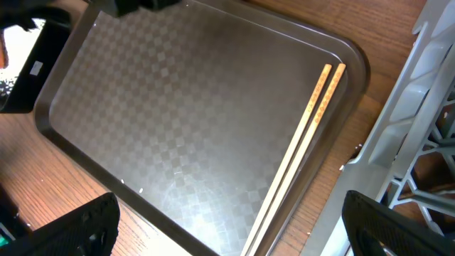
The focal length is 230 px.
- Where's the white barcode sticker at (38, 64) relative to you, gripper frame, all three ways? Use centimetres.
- Move the gripper 29.6 centimeters to the left, 1.2 centimeters up and 29.3 centimeters forward.
